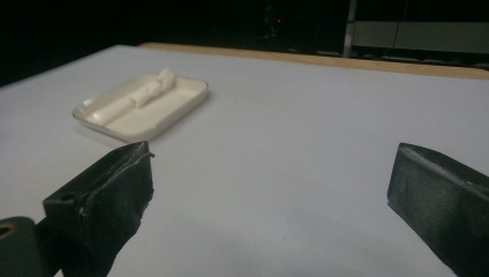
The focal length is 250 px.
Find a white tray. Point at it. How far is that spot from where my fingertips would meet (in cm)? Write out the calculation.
Where the fingertips would meet: pixel (263, 152), depth ≈ 11.2 cm
White tray: pixel (135, 125), depth ≈ 32.6 cm
Forward = object depth − fingertip depth = 32.6 − 11.2 = 21.4 cm
Right of the fingertips ≈ -15.0 cm
Down from the fingertips ≈ -2.4 cm
Total distance = √(forward² + right² + down²) = √(21.4² + (-15.0)² + (-2.4)²) = 26.2 cm
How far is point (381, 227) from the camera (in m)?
0.18
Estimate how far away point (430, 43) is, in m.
1.43
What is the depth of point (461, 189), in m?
0.06
